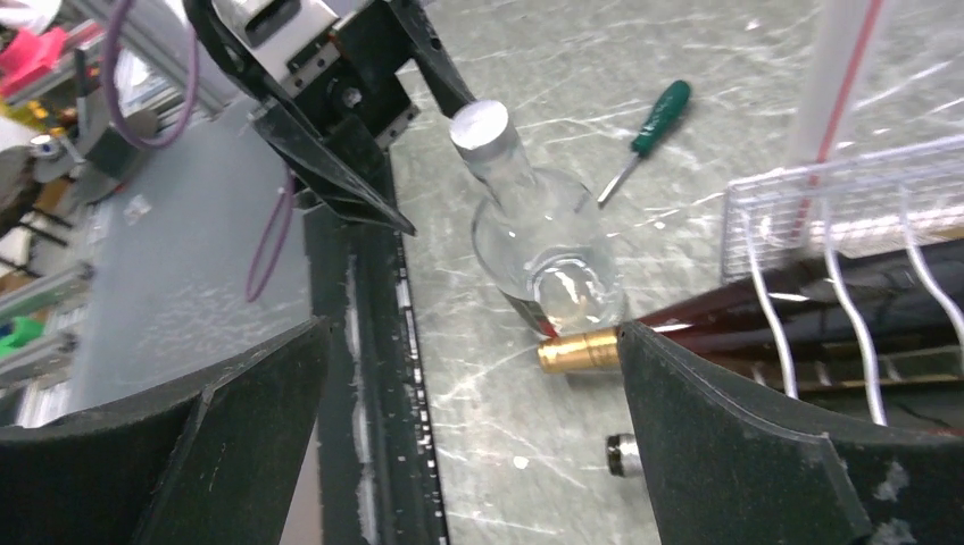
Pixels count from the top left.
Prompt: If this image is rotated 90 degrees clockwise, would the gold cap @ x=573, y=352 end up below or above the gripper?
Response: below

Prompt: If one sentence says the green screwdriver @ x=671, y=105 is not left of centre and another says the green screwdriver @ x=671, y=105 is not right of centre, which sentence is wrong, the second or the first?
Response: the second

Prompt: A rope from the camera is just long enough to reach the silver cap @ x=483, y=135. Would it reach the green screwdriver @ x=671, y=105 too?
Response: no

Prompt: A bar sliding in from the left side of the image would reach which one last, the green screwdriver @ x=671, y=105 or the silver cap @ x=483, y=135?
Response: the green screwdriver

